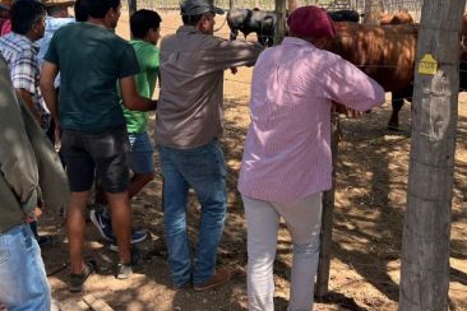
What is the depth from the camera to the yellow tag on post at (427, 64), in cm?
248.2
